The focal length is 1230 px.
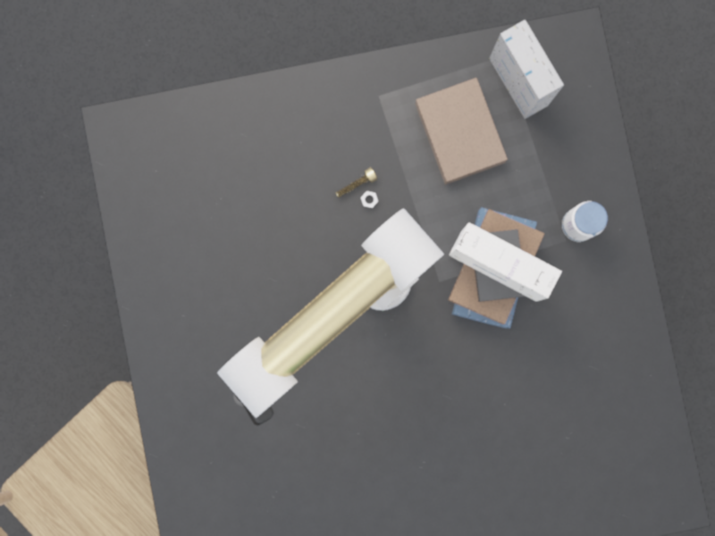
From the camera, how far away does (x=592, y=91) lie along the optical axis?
8.858ft

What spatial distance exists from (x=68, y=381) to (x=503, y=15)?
5.320ft

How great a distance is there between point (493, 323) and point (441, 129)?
1.411 ft

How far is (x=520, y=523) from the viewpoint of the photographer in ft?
8.652

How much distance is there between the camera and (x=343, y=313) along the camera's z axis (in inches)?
82.98

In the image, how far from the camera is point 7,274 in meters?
3.498

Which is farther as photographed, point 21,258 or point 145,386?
point 21,258

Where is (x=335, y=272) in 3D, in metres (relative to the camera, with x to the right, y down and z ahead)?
(-0.047, 0.011, 2.673)

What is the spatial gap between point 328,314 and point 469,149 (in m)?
0.692

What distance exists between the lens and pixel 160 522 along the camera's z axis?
2636 mm

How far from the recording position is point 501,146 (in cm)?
264.2

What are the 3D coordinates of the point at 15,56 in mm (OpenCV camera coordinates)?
(-982, -607, 3540)

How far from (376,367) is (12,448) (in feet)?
4.353

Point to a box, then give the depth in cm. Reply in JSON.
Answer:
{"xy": [505, 263], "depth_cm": 238.3}

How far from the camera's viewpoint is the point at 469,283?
2.571 metres

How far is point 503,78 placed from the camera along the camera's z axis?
8.778ft

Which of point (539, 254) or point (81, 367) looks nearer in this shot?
point (539, 254)

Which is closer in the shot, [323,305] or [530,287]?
[323,305]
